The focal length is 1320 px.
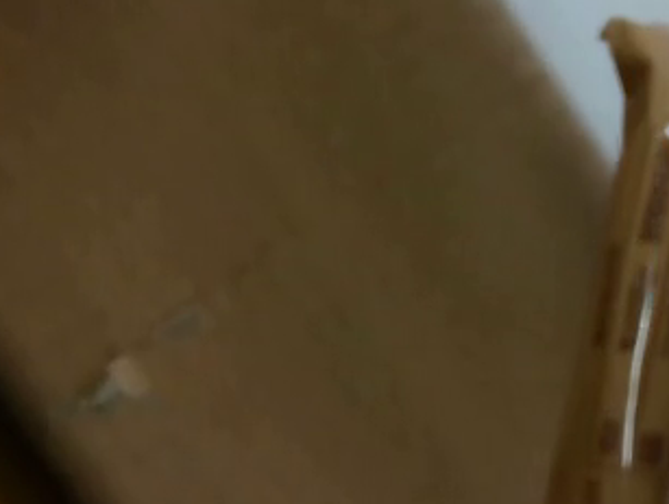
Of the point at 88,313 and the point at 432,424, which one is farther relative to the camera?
the point at 88,313

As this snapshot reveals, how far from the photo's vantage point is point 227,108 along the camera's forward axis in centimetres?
25.5

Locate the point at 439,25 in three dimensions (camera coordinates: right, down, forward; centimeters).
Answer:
(1.8, -3.9, 22.9)

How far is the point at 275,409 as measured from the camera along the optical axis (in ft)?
0.91

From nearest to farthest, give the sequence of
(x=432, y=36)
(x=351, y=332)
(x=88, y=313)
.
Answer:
(x=432, y=36) → (x=351, y=332) → (x=88, y=313)

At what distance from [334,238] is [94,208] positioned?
0.06 meters

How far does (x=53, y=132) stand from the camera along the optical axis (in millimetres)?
279

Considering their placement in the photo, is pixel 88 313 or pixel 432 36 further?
pixel 88 313

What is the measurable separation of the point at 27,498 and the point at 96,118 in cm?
10.6

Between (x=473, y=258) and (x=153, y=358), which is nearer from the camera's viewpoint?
(x=473, y=258)

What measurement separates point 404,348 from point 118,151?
0.07 m

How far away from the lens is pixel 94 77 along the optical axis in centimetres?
26.8

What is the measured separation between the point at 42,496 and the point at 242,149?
11.9 cm

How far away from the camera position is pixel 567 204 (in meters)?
0.23

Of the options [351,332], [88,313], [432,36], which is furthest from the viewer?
[88,313]

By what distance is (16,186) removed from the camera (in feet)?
0.95

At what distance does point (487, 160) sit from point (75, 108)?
91mm

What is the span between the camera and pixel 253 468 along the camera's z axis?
28.8cm

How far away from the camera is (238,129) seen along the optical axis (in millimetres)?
256

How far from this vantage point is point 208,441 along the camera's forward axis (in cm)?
29.2

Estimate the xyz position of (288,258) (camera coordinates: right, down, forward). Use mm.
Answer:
(-9, 1, 262)

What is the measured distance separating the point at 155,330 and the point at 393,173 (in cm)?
7.3

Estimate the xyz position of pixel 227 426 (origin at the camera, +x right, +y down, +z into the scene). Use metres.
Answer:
(-0.023, 0.038, 0.287)
